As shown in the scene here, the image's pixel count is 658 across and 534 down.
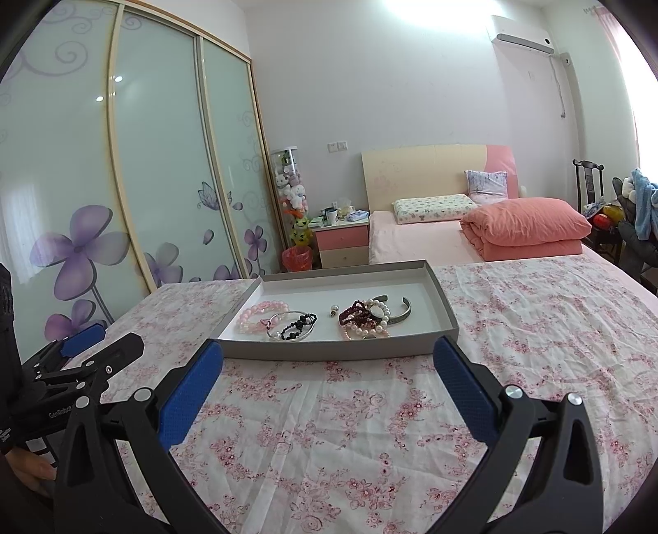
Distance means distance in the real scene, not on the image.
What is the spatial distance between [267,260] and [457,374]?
7.088 feet

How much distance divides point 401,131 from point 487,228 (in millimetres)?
1411

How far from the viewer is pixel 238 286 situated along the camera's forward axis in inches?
21.95

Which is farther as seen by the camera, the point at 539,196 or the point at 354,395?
the point at 539,196

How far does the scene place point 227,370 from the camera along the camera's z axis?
30.2 cm

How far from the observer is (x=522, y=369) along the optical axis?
0.20 metres

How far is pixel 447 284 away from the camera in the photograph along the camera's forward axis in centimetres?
41.1

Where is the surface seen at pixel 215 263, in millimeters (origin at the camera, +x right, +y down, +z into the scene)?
(-712, -20, 1489)

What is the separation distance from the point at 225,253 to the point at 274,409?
1531 mm

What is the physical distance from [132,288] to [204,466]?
97.1cm

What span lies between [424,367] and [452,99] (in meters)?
2.43

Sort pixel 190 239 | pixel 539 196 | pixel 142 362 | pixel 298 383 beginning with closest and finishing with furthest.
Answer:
pixel 298 383 < pixel 142 362 < pixel 190 239 < pixel 539 196

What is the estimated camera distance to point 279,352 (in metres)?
0.30

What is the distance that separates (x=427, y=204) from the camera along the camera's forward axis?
183.8 centimetres

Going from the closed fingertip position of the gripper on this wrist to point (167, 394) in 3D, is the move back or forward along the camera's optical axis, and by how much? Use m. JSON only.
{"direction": "back", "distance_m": 0.065}

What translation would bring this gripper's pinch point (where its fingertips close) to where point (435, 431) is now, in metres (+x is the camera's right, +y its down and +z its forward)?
(0.095, 0.112, 0.048)

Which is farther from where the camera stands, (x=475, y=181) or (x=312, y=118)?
(x=312, y=118)

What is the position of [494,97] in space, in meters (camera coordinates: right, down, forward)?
(1.579, -1.614, 1.611)

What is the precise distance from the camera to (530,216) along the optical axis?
0.93 m

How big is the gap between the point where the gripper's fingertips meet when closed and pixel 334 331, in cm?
22.6

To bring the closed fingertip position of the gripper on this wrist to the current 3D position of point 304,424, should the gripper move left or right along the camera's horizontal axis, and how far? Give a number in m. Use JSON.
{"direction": "left", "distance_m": 0.025}

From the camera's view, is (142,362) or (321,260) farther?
(321,260)

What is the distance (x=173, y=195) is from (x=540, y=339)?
1513 millimetres

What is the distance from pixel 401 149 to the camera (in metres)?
1.99

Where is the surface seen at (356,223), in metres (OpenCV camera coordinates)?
(0.227, -0.349, 2.014)

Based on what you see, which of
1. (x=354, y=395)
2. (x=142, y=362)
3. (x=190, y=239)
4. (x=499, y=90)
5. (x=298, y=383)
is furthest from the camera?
(x=499, y=90)

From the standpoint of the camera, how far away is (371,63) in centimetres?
173.2
